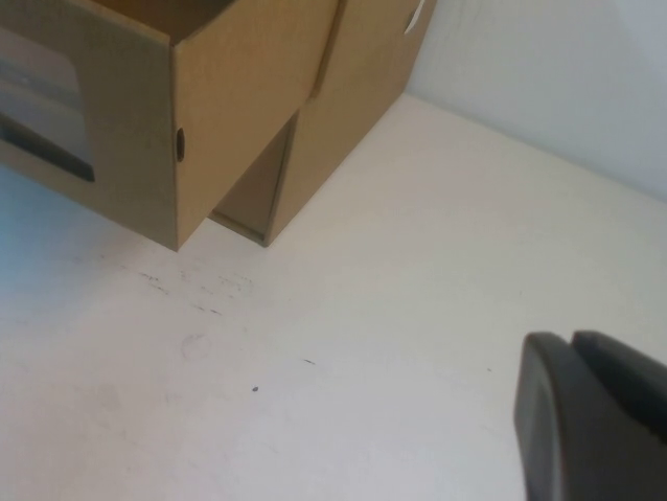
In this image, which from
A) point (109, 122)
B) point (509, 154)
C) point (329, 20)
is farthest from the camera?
point (509, 154)

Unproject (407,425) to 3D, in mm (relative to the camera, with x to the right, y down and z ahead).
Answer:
(50, 120, 433)

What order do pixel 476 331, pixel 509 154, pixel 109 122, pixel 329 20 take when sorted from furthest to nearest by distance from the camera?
1. pixel 509 154
2. pixel 476 331
3. pixel 329 20
4. pixel 109 122

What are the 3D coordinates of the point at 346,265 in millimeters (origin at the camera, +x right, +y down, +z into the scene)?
(11, 12, 535)

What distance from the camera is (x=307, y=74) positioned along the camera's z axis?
0.38 m

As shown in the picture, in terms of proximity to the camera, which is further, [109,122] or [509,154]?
[509,154]

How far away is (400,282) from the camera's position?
0.54 meters

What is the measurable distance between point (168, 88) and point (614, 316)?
18.50 inches

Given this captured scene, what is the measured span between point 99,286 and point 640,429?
1.430 feet

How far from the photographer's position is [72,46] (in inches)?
9.43

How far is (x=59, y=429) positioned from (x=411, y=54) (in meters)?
0.50

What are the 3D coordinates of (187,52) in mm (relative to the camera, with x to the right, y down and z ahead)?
(-53, -72, 232)

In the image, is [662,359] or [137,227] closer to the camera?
[137,227]

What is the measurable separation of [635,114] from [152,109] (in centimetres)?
58.6

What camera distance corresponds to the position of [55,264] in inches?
18.31

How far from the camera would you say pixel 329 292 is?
50.7 cm

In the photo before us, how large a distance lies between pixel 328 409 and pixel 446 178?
0.33m

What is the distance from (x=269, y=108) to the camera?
0.35 m

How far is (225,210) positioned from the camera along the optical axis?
52.4 centimetres

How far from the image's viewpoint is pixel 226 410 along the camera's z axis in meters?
0.41

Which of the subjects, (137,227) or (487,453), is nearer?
(137,227)

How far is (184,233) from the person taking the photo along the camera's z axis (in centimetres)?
31.0

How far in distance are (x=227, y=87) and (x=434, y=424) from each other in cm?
27.6
